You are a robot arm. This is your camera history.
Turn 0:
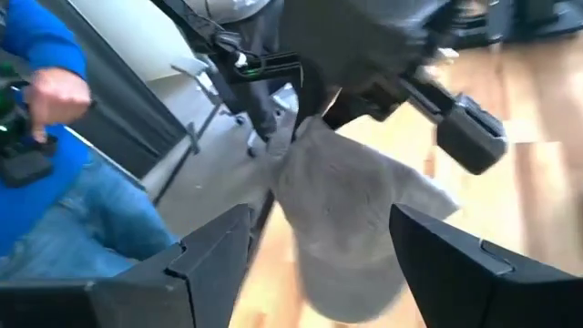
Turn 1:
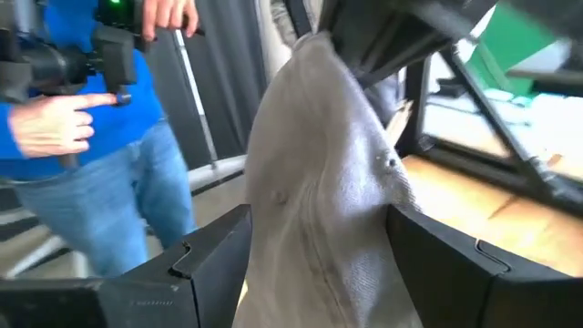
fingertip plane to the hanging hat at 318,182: 11 mm.
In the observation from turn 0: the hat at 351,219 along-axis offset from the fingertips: 80 mm.
